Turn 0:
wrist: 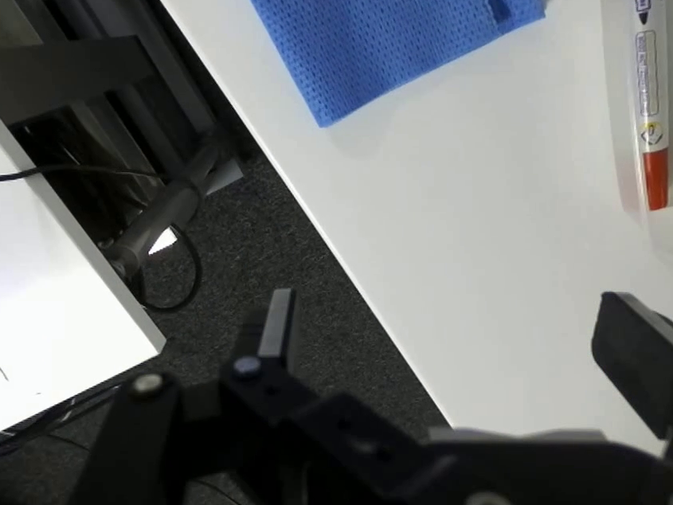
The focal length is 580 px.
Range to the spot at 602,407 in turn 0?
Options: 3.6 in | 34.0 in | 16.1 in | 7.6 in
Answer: 16.1 in
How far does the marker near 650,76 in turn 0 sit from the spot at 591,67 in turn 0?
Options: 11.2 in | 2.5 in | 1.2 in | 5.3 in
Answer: 1.2 in
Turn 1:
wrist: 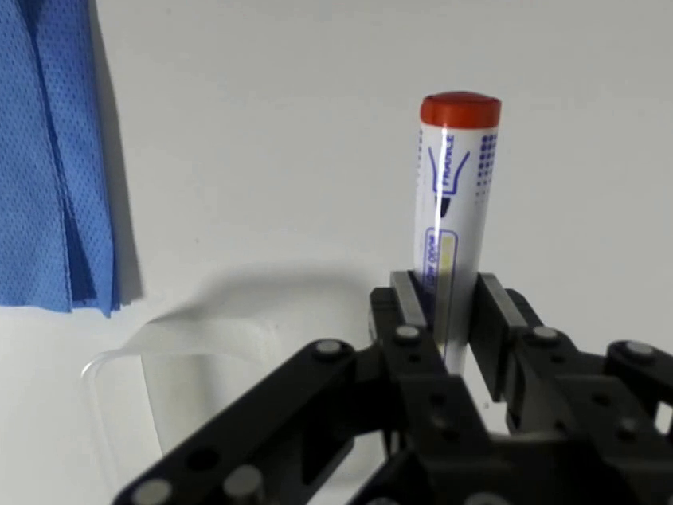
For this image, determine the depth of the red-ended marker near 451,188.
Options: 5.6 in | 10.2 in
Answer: 5.6 in
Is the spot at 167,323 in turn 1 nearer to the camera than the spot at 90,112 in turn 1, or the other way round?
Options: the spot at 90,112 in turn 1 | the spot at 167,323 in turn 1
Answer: the spot at 90,112 in turn 1
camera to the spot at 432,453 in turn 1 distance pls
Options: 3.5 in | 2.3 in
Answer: 3.5 in
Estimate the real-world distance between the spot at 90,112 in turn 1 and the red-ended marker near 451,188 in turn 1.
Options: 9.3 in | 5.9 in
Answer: 9.3 in
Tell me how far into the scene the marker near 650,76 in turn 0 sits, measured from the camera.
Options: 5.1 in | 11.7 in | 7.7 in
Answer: 11.7 in
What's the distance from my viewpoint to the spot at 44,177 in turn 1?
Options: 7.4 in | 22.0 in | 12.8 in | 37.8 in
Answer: 12.8 in
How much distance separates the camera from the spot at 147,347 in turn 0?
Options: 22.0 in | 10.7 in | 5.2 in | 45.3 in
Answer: 22.0 in
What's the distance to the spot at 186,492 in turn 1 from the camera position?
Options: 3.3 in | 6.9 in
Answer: 3.3 in
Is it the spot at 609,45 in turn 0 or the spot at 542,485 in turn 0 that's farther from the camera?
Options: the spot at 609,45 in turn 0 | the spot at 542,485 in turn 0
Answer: the spot at 609,45 in turn 0
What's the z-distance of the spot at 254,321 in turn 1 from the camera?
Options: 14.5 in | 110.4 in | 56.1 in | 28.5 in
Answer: 14.5 in
